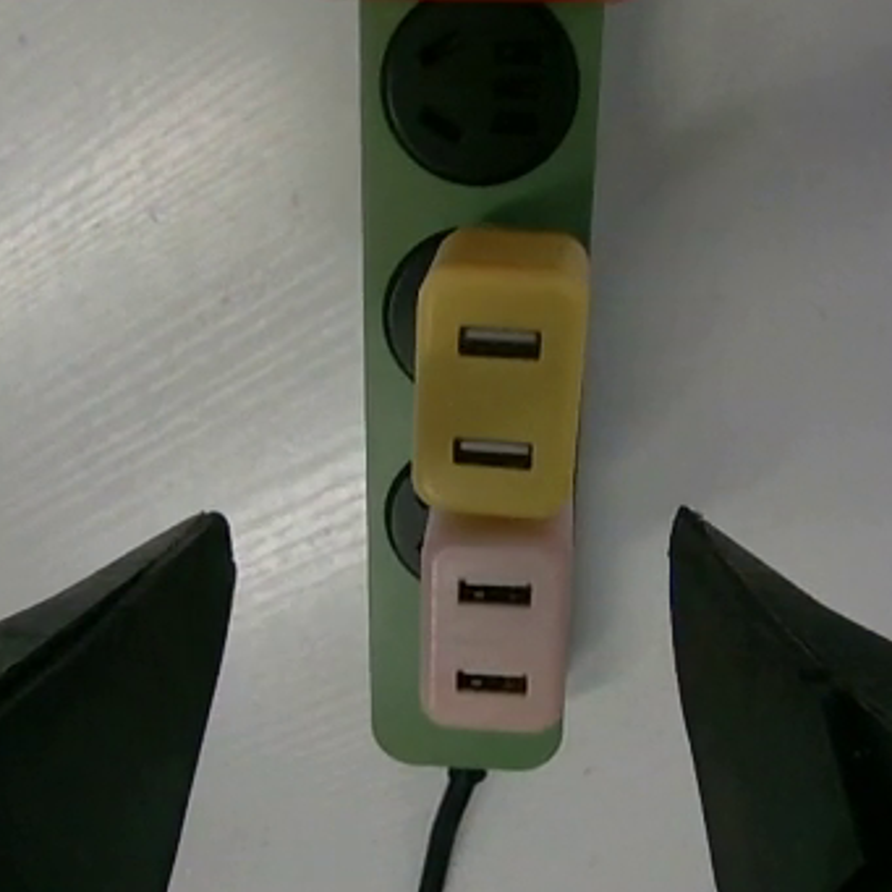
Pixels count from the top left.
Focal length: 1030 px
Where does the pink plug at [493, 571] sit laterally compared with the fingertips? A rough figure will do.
7 mm right

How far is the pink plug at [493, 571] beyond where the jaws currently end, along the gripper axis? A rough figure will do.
around 10 mm

